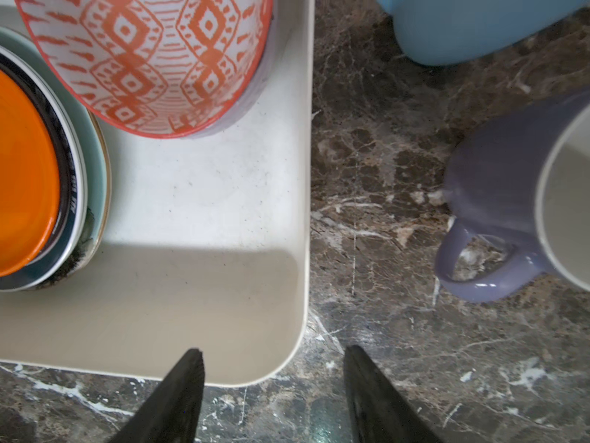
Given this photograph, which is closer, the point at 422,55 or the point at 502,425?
the point at 422,55

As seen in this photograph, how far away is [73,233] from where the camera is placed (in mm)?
174

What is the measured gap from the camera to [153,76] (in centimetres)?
14.4

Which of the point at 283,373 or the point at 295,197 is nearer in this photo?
the point at 295,197

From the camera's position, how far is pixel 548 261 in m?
0.116

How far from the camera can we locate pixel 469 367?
222 mm

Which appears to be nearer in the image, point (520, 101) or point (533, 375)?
point (520, 101)

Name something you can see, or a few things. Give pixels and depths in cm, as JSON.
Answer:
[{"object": "lavender mug", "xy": [495, 183], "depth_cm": 13.4}, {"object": "light blue mug", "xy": [476, 30], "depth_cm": 11.4}, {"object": "red-patterned bowl", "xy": [150, 65], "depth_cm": 14.4}]

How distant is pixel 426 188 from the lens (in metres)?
0.195

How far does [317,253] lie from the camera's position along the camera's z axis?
208mm

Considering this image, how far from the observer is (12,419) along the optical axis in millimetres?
263

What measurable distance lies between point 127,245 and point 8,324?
0.104 m

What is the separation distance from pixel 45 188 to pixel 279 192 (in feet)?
0.564

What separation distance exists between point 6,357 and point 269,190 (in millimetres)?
212

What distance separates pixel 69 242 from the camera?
175 millimetres

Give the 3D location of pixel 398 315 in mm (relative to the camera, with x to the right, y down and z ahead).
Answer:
(84, 73, 216)

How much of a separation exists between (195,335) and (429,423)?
0.220 meters

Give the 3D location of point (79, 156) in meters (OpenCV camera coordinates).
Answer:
(-0.157, -0.044, 0.166)
